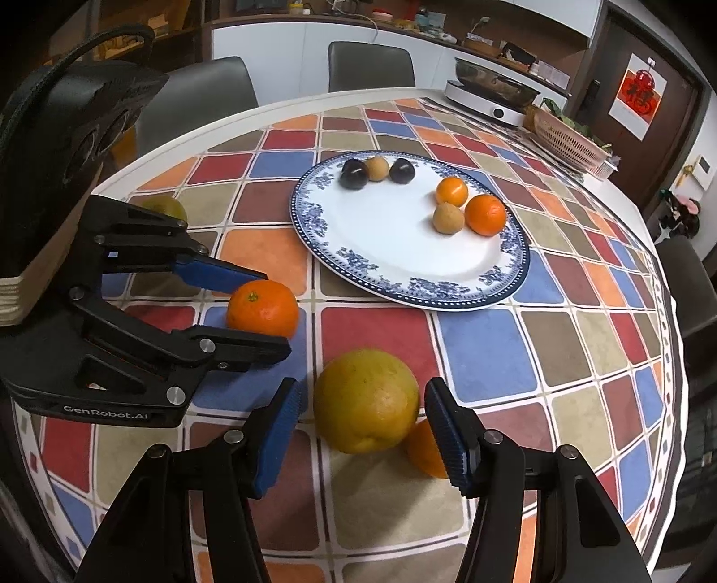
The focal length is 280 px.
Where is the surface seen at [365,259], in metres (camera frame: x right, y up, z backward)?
(0.002, 0.033, -0.187)

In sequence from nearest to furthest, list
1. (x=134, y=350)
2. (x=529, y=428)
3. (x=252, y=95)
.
(x=134, y=350)
(x=529, y=428)
(x=252, y=95)

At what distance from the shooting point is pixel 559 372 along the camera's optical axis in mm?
167

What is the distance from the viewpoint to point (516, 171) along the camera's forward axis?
0.361 metres

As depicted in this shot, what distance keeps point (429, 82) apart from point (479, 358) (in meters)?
1.938

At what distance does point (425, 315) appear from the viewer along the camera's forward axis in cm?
17.9

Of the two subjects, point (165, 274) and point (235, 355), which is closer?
point (235, 355)

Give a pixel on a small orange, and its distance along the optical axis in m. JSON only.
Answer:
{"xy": [424, 451], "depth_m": 0.112}

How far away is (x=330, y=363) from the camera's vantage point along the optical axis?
118 mm

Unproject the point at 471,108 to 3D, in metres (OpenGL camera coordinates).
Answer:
(0.283, 0.520, -0.539)

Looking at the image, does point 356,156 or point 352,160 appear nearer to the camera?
point 352,160

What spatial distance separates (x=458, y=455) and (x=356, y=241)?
0.540 feet

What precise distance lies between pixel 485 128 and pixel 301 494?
693mm

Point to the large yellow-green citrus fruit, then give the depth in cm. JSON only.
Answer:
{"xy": [365, 398], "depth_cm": 9.9}

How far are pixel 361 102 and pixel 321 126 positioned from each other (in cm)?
19.1

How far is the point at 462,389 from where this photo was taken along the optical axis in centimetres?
15.3

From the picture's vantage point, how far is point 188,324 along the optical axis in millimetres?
152

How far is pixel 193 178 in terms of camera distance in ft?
0.786

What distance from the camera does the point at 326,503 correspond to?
110 mm
